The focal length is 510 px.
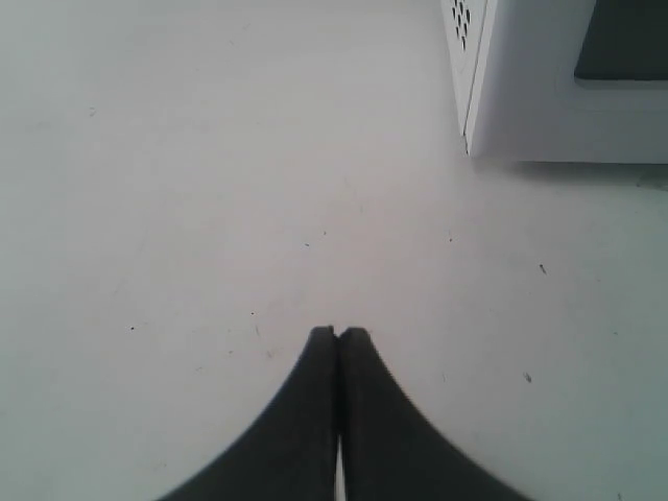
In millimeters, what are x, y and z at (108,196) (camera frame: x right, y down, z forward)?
(-149, -20, 345)

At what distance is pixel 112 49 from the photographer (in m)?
0.528

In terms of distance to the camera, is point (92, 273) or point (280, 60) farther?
point (280, 60)

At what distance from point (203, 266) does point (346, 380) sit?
0.707 ft

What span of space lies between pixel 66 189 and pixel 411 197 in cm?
23.3

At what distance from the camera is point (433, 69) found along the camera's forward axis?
475mm

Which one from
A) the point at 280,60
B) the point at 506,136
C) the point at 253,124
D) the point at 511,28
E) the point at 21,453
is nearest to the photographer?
the point at 21,453

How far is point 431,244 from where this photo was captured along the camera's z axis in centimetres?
30.1

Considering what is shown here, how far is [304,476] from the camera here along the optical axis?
0.063m

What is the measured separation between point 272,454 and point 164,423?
0.175 meters

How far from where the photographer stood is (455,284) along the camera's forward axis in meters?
0.277

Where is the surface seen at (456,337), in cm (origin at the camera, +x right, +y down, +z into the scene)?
(6.1, 5.4, 25.1)

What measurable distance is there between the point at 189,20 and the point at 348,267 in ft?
1.410

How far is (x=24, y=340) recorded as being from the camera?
258 mm

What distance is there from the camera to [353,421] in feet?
0.266

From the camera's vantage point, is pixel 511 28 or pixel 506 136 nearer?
pixel 511 28

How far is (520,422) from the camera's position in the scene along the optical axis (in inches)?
8.57

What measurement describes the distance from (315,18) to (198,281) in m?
0.403

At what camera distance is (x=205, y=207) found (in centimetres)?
33.4

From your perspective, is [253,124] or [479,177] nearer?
[479,177]

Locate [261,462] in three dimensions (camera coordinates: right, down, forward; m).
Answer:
(-0.009, 0.030, 0.067)

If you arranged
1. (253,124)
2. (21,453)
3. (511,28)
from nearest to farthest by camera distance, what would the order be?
(21,453) < (511,28) < (253,124)

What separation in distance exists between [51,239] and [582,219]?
12.62 inches
